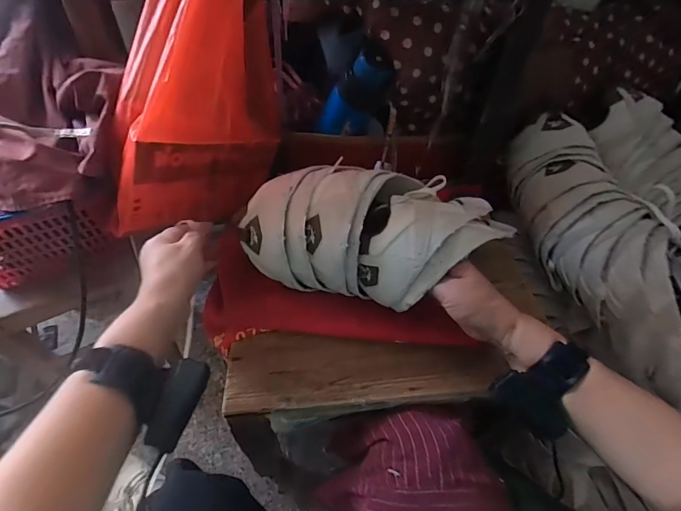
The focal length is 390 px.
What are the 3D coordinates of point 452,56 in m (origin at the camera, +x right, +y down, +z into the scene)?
(0.144, -0.255, 0.503)

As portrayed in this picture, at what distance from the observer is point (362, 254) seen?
1.438ft

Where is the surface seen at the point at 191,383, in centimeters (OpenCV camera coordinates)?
(-12.4, 10.7, 32.7)

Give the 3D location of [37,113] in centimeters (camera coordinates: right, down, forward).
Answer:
(-37.5, -17.6, 48.5)

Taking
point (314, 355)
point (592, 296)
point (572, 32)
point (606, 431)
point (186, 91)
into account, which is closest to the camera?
point (606, 431)

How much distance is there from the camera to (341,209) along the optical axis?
41.9cm

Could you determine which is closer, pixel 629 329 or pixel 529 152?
pixel 629 329

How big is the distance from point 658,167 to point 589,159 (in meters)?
0.096

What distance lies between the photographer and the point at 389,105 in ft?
1.858

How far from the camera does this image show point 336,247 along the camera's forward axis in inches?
16.83

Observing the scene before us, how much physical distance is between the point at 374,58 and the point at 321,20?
16.6 centimetres

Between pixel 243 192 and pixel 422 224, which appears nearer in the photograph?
pixel 422 224

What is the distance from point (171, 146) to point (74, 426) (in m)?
0.288

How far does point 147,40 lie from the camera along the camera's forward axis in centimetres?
39.4

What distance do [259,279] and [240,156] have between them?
16.3 cm

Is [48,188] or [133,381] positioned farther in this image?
[48,188]

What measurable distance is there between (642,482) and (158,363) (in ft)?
1.405

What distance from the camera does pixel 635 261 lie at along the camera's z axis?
49.6 centimetres

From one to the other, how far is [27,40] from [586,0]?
802 mm

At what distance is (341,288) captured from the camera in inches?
18.40

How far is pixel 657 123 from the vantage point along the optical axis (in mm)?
567

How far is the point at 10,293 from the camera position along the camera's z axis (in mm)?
556

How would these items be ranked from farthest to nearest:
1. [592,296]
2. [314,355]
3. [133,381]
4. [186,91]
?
[592,296], [314,355], [186,91], [133,381]
